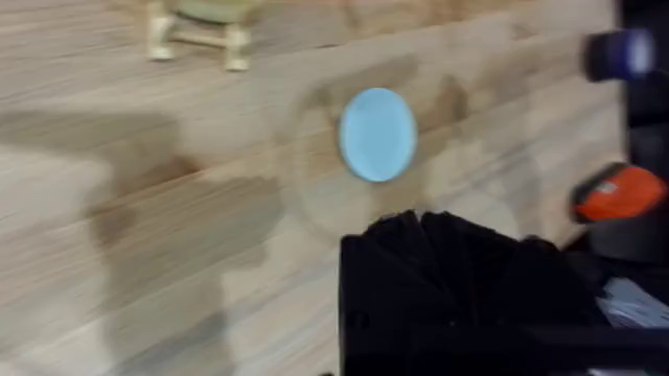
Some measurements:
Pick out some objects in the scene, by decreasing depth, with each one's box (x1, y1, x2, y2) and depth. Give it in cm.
orange and black object: [571, 162, 667, 224], 72.5 cm
light blue disc: [340, 88, 417, 183], 47.2 cm
small wooden chair: [146, 0, 259, 71], 33.0 cm

